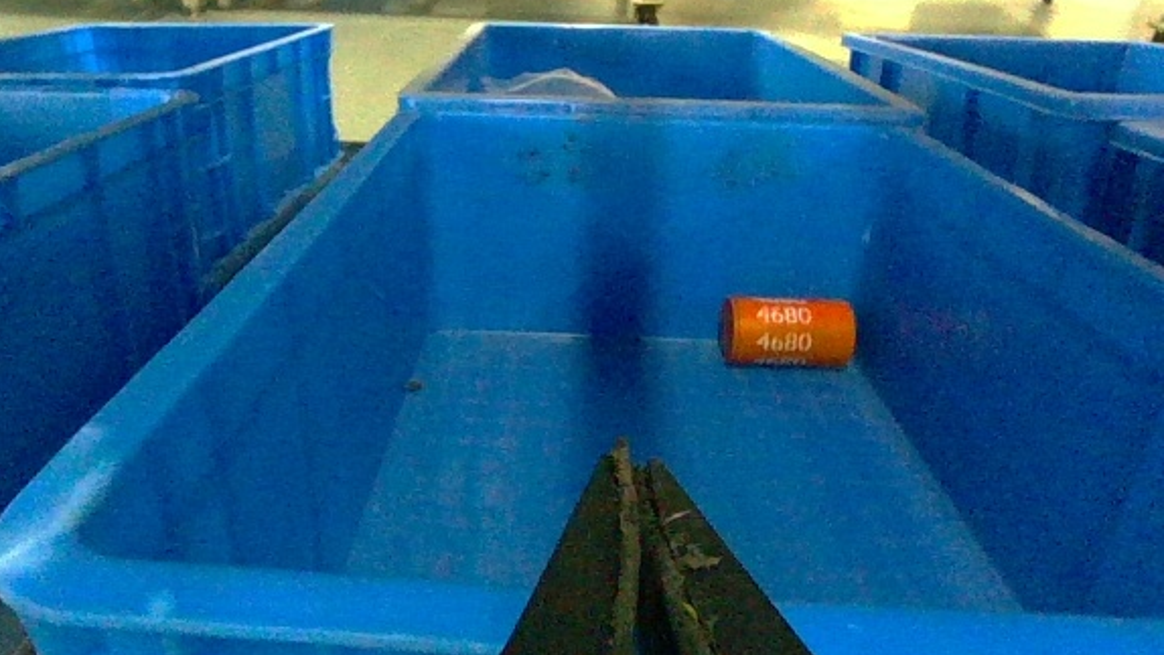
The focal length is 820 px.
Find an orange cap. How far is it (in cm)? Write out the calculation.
Location: (785, 331)
Edge pixels: (722, 330), (856, 334)
Size in the image = sqrt((856 - 722)**2 + (334 - 330)**2) = 134 px
True size ~ 8.4 cm
Depth = focal length * true size / size in the image = 820 * 8.4 / 134 = 51.4 cm
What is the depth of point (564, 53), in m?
0.96
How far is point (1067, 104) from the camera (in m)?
0.54
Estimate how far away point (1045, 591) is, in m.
0.33
